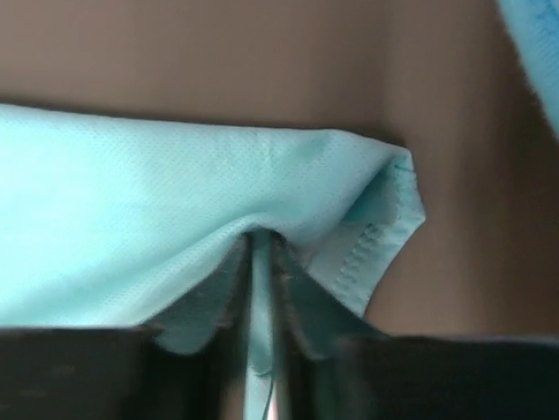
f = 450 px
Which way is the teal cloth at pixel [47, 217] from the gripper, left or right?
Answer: left
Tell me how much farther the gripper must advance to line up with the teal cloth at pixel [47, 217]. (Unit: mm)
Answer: 17 millimetres
